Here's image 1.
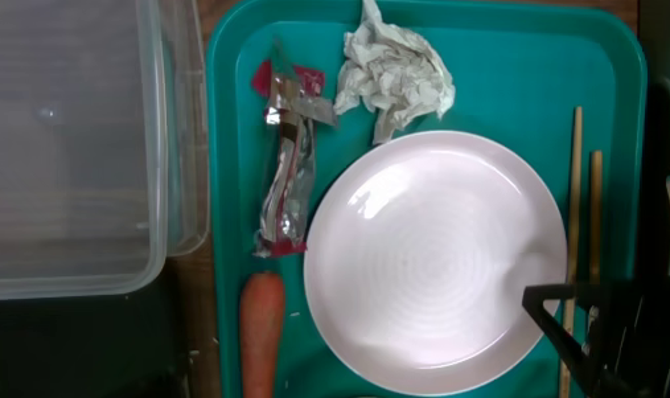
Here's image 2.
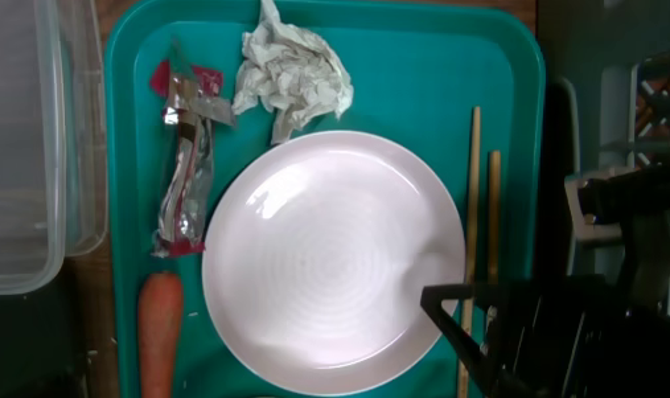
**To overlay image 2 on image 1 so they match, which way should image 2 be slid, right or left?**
right

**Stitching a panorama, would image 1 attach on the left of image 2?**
yes

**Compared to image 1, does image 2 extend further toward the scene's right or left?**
right

